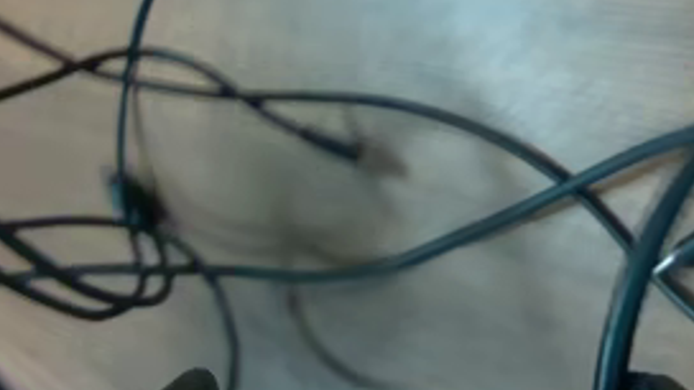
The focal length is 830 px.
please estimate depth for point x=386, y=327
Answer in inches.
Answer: Roughly 10.6 in from the viewpoint.
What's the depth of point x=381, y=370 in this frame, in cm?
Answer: It's 27.1 cm away.
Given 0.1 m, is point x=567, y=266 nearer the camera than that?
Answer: No.
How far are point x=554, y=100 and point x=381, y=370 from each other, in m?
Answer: Straight line: 0.104 m.
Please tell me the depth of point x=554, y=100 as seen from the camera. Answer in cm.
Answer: Looks like 22.9 cm.
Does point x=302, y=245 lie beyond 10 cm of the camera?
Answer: Yes.
